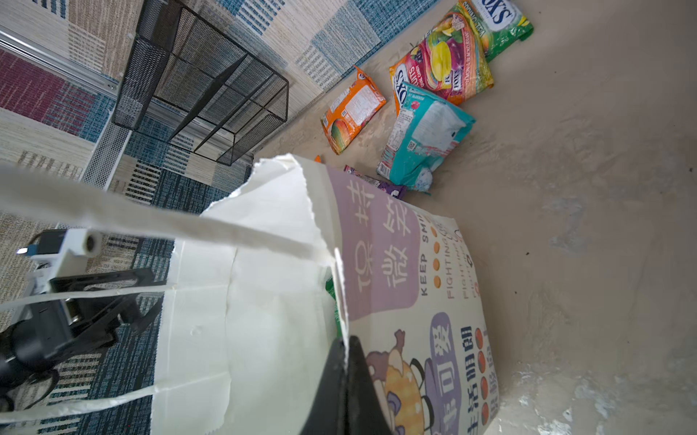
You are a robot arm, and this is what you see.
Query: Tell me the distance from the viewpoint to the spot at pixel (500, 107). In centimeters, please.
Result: 33.5 centimeters.
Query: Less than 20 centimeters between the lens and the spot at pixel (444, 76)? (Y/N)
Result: N.
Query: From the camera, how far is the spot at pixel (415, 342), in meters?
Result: 0.130 meters.
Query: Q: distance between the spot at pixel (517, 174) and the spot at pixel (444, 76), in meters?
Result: 0.174 meters.
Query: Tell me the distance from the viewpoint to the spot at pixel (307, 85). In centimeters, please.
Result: 69.5 centimeters.
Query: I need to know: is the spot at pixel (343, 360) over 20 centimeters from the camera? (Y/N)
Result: N.
